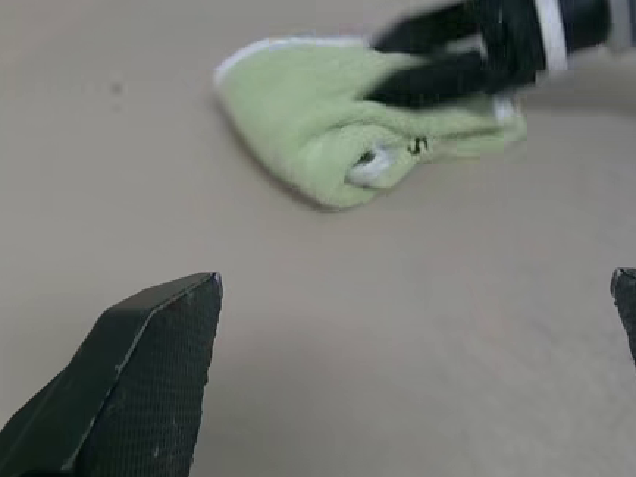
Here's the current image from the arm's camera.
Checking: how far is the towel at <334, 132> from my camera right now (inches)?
11.8
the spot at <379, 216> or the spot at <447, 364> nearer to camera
spot at <447, 364>
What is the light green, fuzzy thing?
A crumpled cloth, likely a towel.
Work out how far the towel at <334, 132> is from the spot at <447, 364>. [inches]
5.3
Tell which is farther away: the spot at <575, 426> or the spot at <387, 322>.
spot at <387, 322>
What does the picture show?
A black robotic hand or gripper touches a crumpled light green cloth with white edging on a plain beige-grey surface, with dark gripper fingers at the photo's edges.
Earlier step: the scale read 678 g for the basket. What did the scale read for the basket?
The scale read 678 g.
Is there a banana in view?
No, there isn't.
